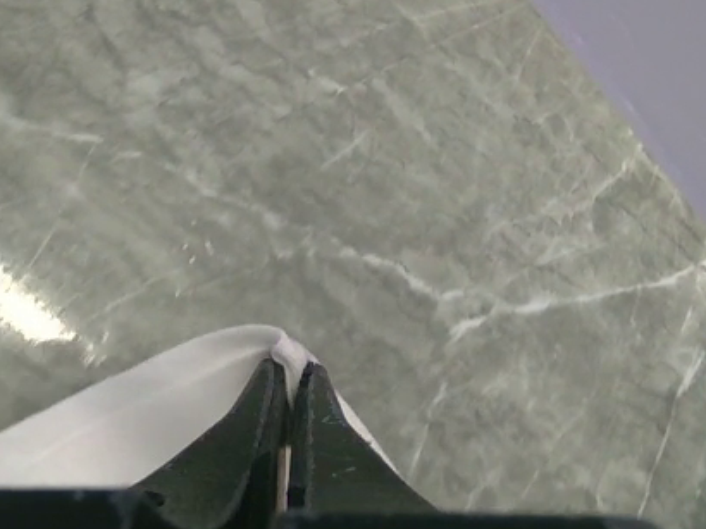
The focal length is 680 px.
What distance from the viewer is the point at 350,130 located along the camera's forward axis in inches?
11.63

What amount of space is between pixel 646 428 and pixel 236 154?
245mm

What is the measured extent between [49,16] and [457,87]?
17.8cm

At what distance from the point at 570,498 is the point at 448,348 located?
0.10 m

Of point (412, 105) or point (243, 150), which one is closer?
point (243, 150)

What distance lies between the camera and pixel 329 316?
279 millimetres

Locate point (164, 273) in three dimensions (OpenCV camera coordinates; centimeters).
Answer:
(-7.1, 0.3, 25.2)

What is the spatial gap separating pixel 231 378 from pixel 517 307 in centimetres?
14.3

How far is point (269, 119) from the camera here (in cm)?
28.0

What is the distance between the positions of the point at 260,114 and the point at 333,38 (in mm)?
51

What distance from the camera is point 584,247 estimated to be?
343mm

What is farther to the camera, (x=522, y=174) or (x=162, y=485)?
(x=522, y=174)

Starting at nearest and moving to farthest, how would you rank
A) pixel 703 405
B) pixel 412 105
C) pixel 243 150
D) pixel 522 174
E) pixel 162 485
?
pixel 162 485
pixel 243 150
pixel 412 105
pixel 522 174
pixel 703 405

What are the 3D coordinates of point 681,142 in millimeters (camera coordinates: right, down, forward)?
(171, -64, 361)

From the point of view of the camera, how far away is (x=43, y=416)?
226 mm

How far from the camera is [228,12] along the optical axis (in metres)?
0.28

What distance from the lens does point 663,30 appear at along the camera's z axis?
32.7 centimetres

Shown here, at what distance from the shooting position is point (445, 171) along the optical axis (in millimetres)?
314

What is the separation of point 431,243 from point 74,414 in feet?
0.54

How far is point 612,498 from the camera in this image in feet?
1.08

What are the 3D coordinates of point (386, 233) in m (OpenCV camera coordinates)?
(0.014, -0.013, 0.296)

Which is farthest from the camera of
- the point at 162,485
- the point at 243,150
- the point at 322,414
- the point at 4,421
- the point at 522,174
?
the point at 522,174
